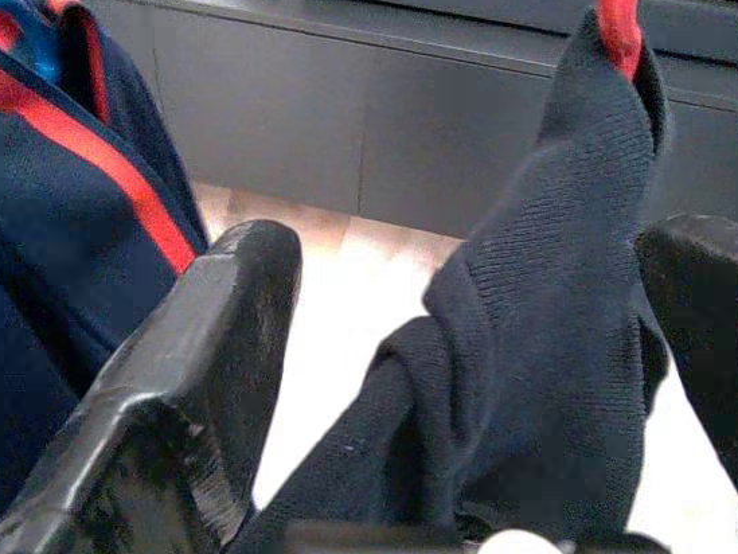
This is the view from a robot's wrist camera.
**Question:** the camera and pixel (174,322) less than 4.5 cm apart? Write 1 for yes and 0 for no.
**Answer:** 0

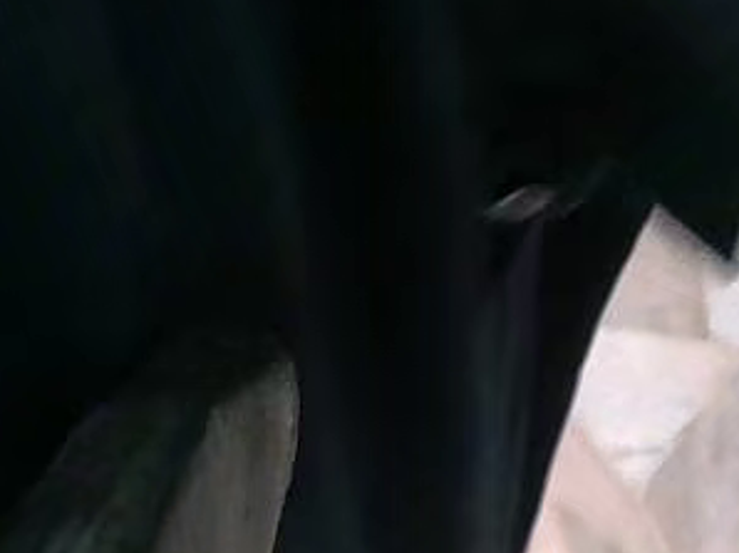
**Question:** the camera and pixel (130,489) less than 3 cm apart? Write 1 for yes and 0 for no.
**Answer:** 0

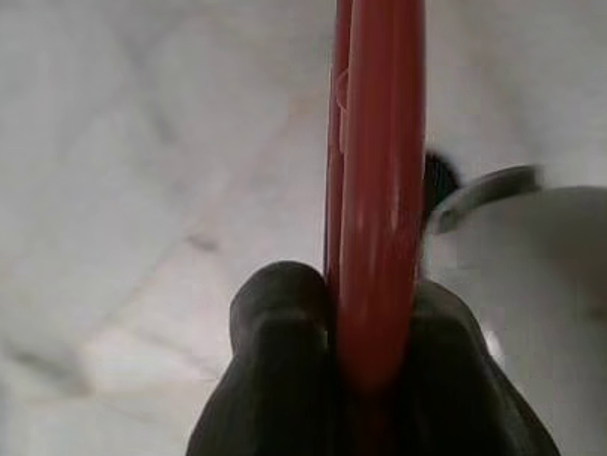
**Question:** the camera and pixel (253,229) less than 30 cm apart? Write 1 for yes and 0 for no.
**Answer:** 0

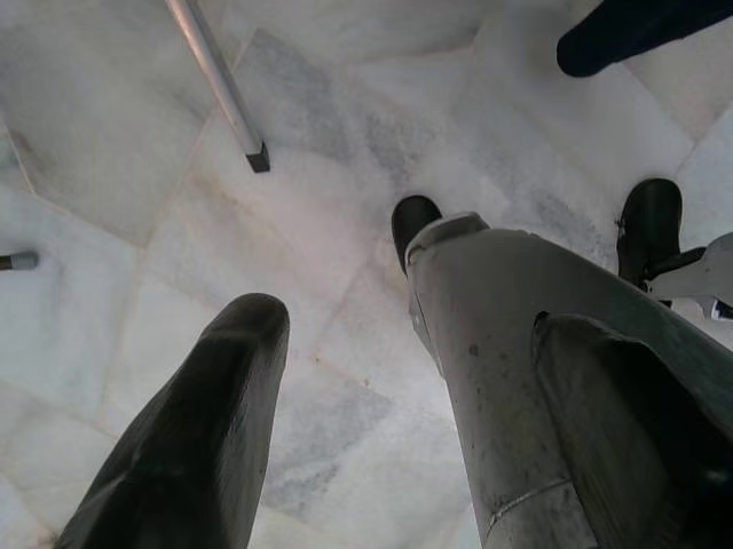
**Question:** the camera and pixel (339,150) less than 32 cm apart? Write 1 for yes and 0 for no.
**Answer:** 0

